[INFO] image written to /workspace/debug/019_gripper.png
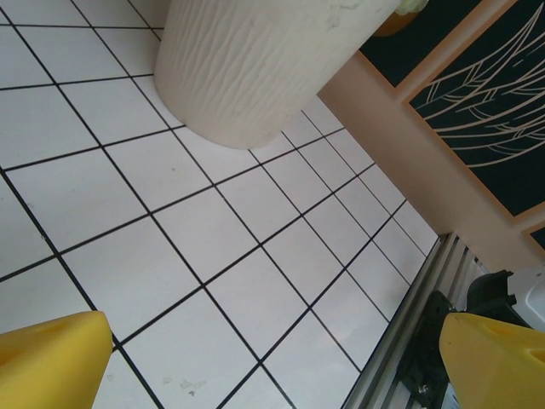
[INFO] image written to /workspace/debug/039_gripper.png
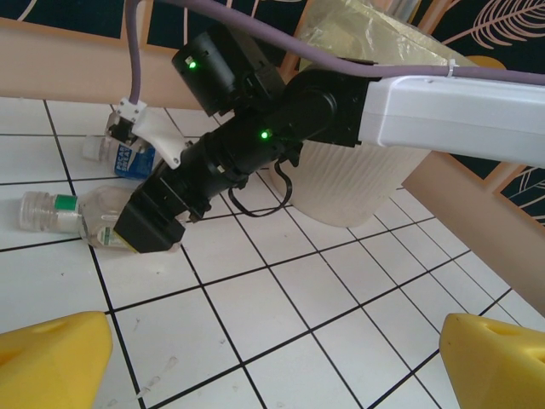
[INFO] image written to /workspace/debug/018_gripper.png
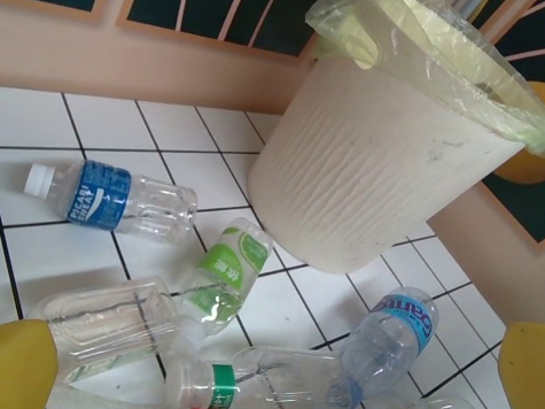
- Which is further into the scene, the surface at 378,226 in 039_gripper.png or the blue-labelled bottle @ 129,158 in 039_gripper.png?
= surface at 378,226 in 039_gripper.png
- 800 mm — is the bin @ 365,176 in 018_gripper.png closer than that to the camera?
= yes
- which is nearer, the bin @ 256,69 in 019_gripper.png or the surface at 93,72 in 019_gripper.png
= bin @ 256,69 in 019_gripper.png
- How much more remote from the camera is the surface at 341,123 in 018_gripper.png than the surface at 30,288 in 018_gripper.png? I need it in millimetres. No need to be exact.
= 98
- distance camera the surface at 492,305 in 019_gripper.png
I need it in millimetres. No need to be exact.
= 399
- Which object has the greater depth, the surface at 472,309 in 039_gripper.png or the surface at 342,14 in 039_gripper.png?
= surface at 472,309 in 039_gripper.png
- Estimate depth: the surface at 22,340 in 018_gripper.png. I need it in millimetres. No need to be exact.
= 85
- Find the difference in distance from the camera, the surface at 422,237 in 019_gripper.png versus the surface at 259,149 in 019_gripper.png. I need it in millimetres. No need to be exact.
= 119
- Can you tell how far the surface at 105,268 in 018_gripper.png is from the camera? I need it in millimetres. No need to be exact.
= 441
